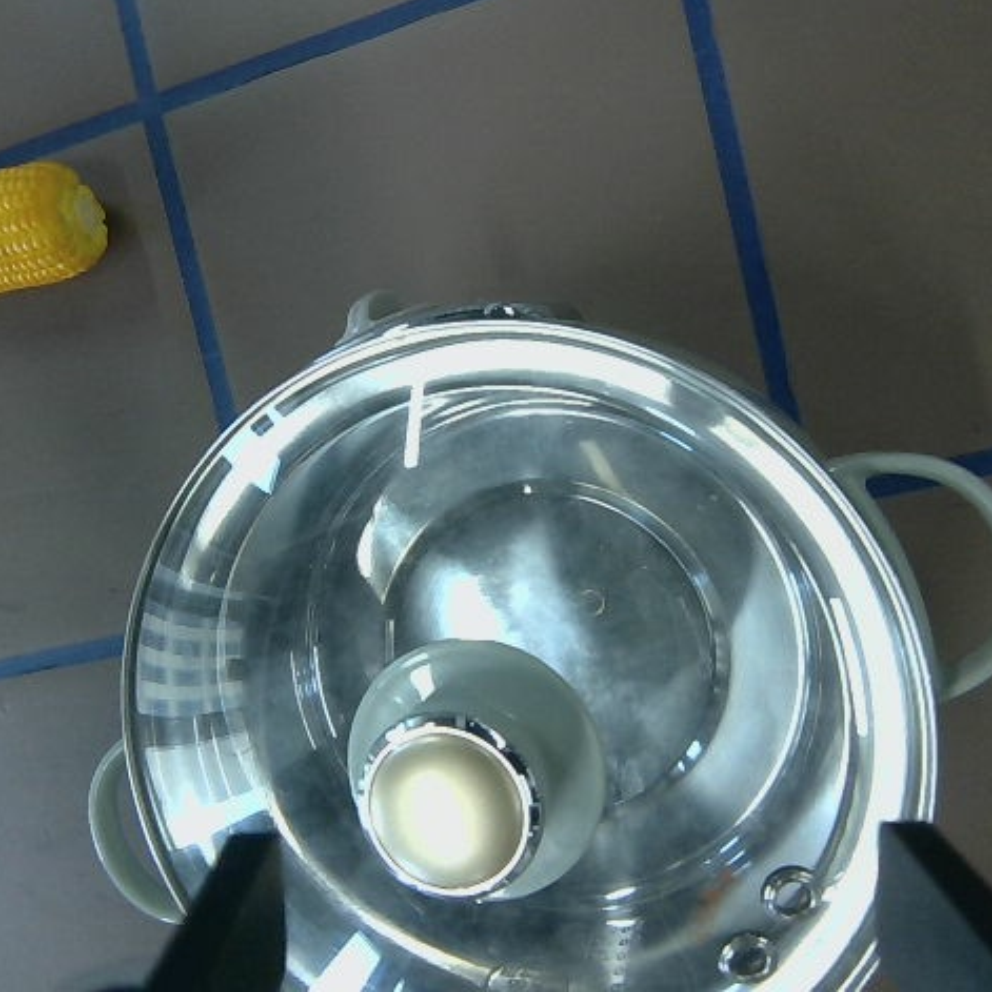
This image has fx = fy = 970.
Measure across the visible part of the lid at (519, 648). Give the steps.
Physical size ≈ 23.5 cm
Edge pixels: (127, 648), (923, 648)
Size in the image = 923 − 127 = 796 px
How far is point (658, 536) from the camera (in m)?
0.356
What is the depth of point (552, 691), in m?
0.248
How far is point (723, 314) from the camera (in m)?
0.391
